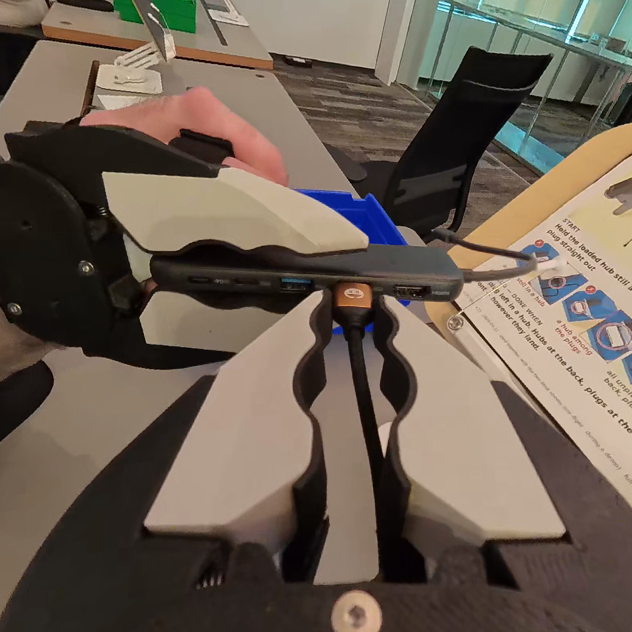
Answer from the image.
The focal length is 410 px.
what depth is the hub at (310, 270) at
15.4 cm
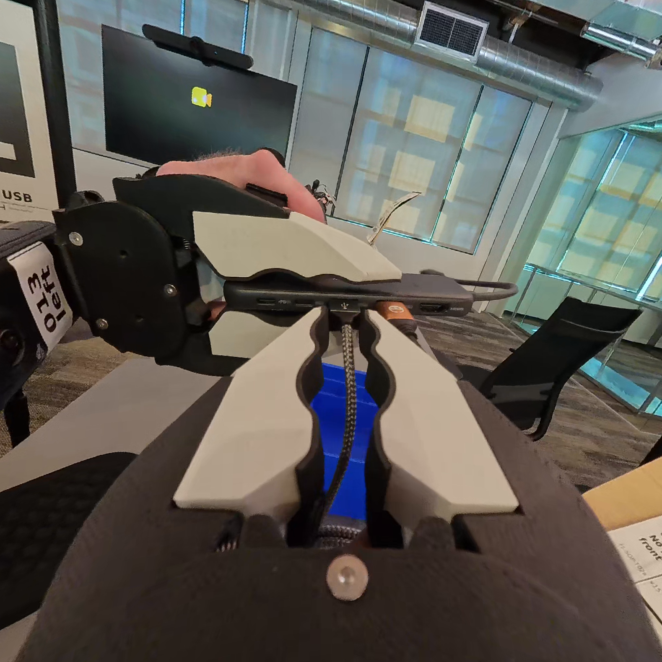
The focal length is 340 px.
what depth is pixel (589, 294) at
448.2 cm
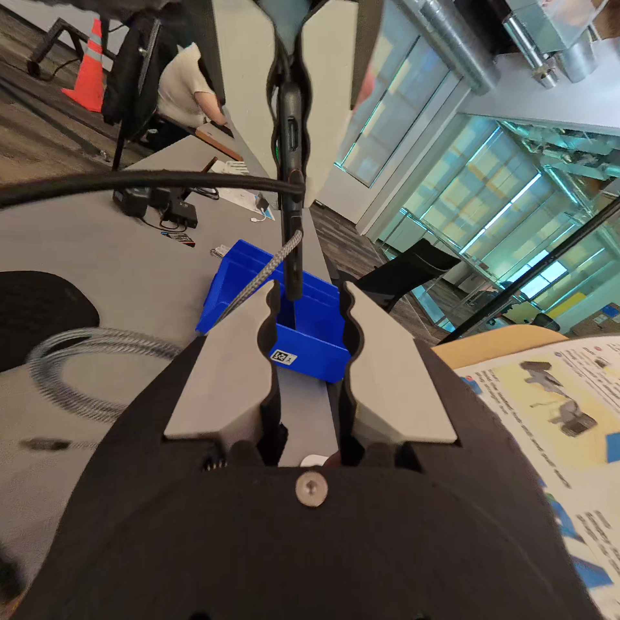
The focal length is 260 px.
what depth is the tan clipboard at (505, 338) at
32.6 cm
